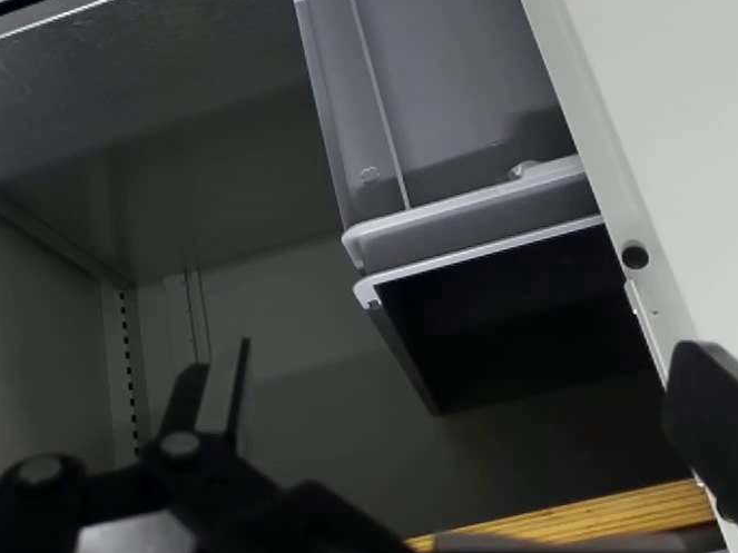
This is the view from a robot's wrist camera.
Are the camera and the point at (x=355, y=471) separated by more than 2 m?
no

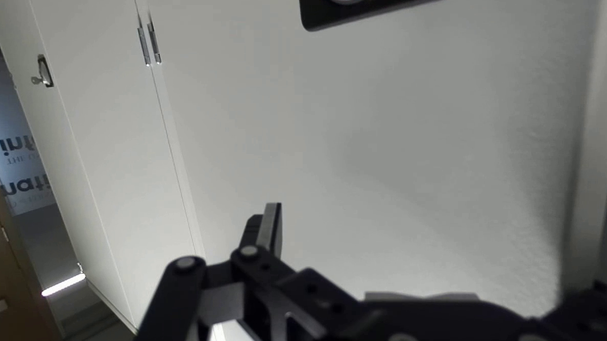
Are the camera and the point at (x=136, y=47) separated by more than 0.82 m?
no

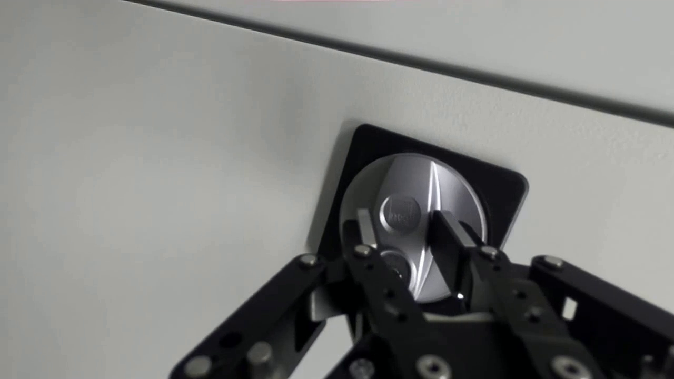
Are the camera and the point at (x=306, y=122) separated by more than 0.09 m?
yes

